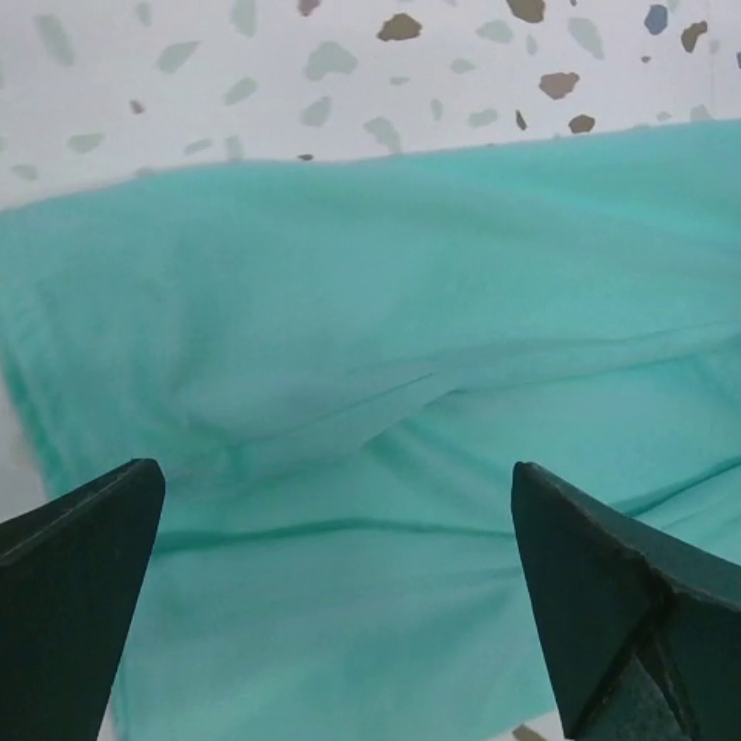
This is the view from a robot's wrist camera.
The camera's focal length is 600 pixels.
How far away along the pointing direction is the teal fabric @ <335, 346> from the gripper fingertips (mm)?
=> Looks like 89 millimetres.
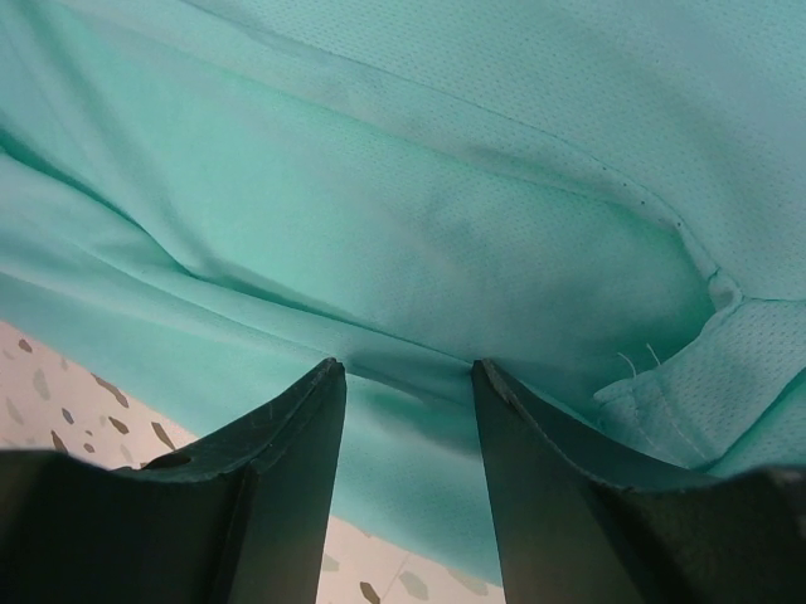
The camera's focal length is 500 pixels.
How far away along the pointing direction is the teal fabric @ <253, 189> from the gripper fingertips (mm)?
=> Looks like 52 millimetres.
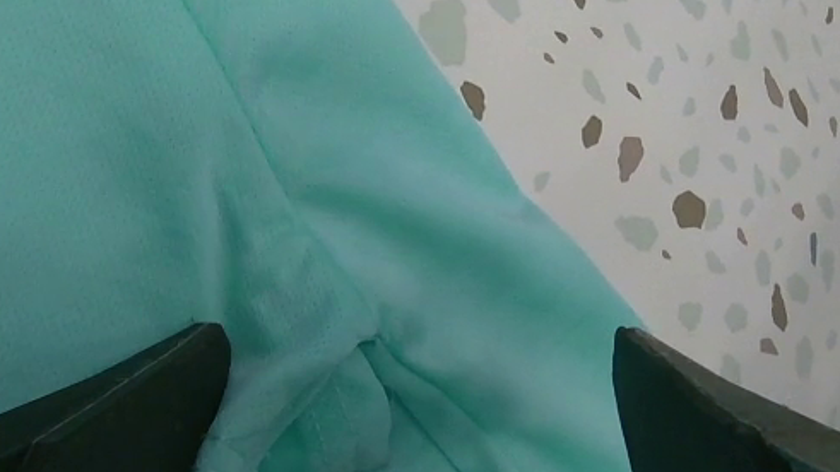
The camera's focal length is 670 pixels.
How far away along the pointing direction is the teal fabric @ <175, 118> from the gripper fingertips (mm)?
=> Looks like 32 millimetres.
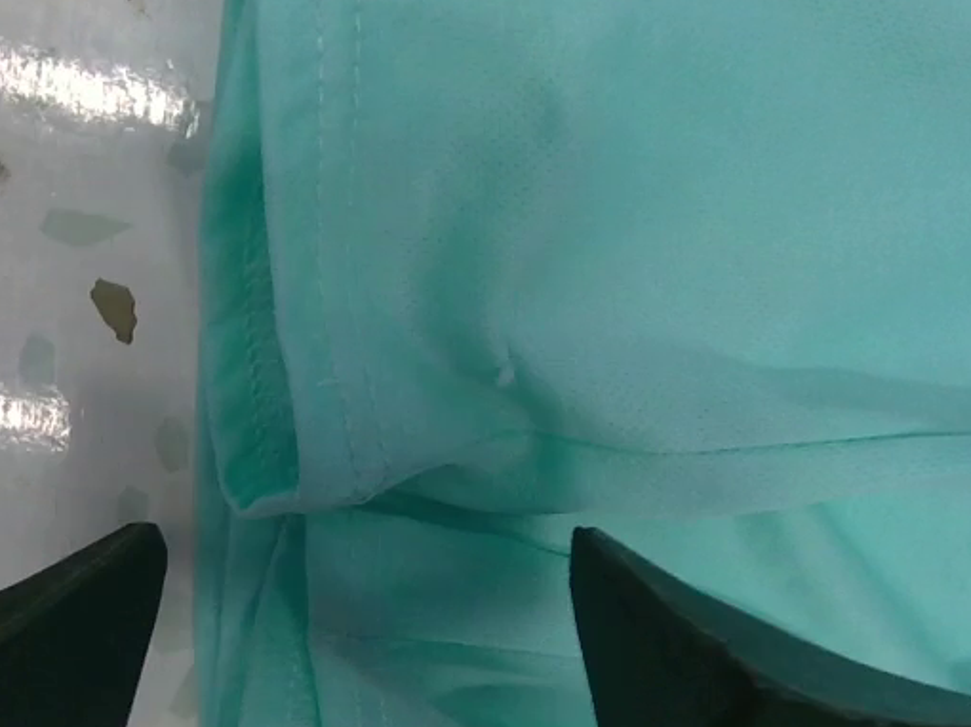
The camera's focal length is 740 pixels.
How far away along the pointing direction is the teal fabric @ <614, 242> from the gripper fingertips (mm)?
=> Looks like 35 millimetres.
